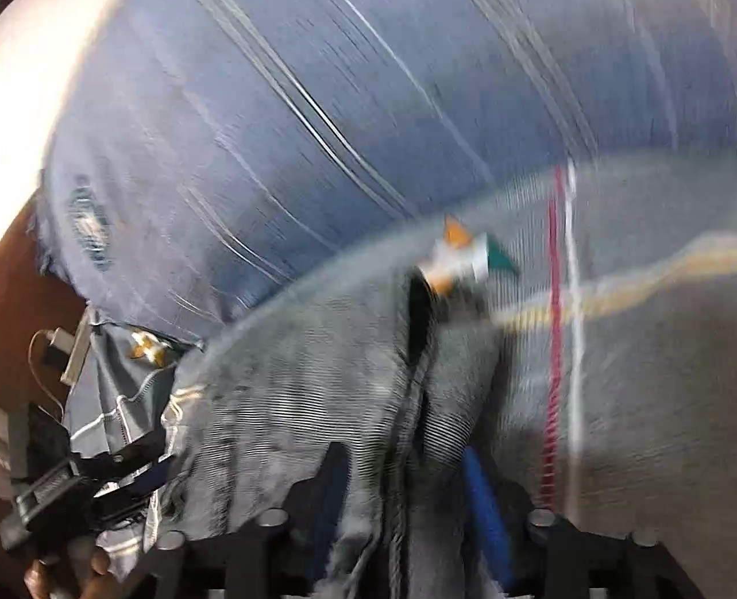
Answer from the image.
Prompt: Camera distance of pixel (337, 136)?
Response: Approximately 250 mm.

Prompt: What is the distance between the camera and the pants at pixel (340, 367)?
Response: Somewhere near 158 mm.

